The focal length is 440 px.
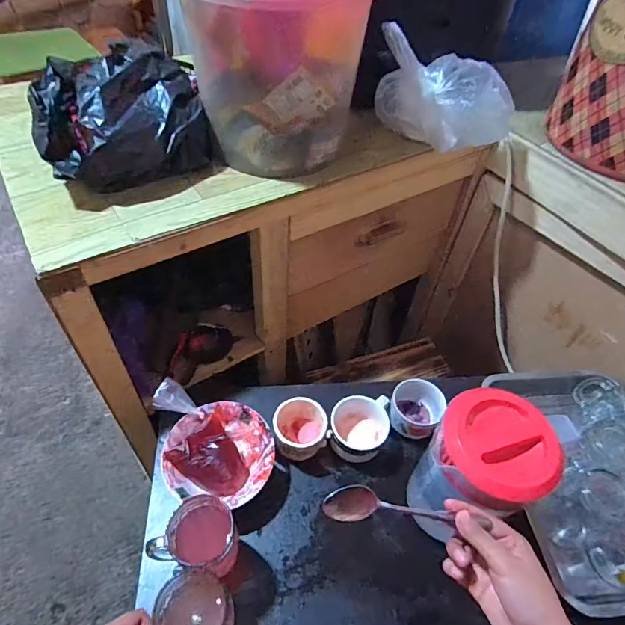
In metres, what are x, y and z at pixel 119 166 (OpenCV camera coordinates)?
(-0.245, -0.186, 0.559)

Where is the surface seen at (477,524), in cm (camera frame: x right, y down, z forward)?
(15.2, 19.5, 40.4)

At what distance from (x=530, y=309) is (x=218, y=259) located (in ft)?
2.163

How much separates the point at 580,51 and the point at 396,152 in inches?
12.50

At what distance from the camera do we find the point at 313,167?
0.660 m

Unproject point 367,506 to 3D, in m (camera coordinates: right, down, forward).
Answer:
(0.053, 0.186, 0.420)

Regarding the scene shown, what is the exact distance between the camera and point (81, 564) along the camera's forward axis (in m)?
1.245

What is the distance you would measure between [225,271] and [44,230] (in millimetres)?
376

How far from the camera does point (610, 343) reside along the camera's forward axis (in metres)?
0.816

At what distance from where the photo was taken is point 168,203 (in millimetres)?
599

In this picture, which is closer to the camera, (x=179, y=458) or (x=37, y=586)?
(x=179, y=458)

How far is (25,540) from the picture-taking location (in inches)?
51.32

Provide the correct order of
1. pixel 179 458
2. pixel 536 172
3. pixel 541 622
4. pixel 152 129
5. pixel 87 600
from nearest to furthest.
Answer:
1. pixel 541 622
2. pixel 152 129
3. pixel 179 458
4. pixel 536 172
5. pixel 87 600

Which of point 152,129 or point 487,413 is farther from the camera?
point 152,129

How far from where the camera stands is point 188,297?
85.4cm

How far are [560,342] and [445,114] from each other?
53.1 centimetres

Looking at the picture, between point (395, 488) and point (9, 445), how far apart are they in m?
1.396

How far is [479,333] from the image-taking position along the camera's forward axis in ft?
3.350

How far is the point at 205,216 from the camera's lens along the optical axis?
1.922 feet

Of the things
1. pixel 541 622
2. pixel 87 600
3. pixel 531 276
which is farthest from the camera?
pixel 87 600

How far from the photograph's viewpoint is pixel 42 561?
1.267 m

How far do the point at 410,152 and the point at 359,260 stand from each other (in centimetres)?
26.1

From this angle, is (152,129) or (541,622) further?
(152,129)
